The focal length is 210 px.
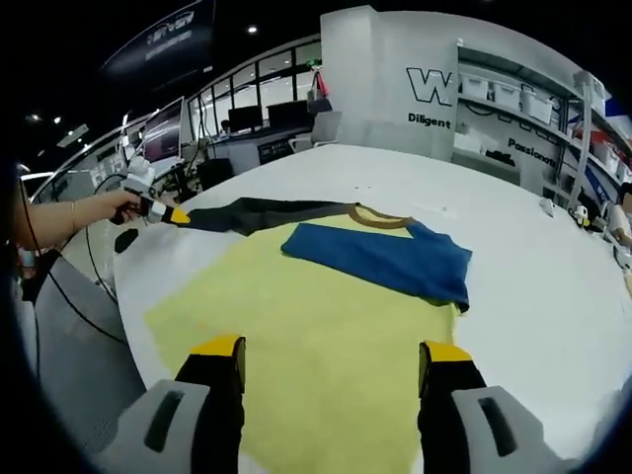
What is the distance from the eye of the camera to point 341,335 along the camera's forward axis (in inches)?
8.10

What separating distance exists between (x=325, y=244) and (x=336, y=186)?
27.4cm

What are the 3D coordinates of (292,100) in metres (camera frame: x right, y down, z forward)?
(-0.649, -2.675, 3.052)

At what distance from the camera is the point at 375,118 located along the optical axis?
2.145 meters

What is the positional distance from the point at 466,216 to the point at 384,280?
0.307m

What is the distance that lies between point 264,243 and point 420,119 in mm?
2582

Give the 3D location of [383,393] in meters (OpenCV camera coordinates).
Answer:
(0.050, 0.133, 0.150)

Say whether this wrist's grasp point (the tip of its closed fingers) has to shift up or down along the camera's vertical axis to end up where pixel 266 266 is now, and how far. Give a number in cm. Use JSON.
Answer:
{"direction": "up", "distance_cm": 2.7}

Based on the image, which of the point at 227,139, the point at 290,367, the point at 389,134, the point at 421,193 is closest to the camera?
the point at 290,367

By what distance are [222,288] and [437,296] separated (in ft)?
0.937

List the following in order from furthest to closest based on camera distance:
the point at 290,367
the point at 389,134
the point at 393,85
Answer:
the point at 393,85 → the point at 389,134 → the point at 290,367

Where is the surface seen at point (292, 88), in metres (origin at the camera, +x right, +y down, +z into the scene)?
(-0.649, -2.891, 2.930)

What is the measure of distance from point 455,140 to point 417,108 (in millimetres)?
849

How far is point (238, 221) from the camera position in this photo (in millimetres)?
393

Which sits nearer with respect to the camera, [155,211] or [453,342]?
[453,342]

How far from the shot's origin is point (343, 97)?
6.895 feet

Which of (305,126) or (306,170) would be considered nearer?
(306,170)

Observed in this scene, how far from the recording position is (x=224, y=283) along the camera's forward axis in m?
0.271

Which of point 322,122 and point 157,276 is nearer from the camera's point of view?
point 157,276

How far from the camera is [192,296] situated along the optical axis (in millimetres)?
250

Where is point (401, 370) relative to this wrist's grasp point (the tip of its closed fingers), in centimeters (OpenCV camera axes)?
(5.9, 6.4, 3.9)

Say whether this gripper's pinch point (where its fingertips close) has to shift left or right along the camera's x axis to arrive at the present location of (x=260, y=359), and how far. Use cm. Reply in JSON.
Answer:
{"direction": "left", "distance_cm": 8.1}

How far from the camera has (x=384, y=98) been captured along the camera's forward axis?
6.546 ft

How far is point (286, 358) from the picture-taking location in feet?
0.608

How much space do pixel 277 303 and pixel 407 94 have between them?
2730 millimetres

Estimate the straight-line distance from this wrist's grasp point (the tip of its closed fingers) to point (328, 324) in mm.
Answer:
96

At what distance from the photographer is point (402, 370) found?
16.7 cm
